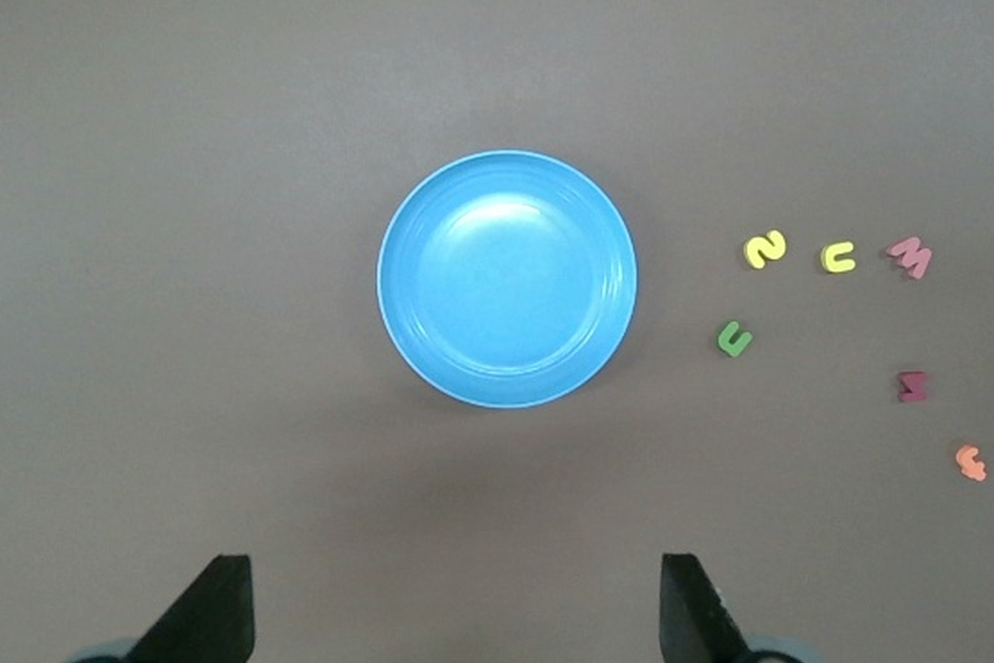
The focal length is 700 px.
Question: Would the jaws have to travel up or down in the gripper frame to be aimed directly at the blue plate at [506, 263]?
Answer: Move up.

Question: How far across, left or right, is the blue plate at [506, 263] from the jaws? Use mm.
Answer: Maybe 13 mm to the right.

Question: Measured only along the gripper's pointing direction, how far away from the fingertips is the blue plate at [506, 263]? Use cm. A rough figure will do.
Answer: 39 cm more.

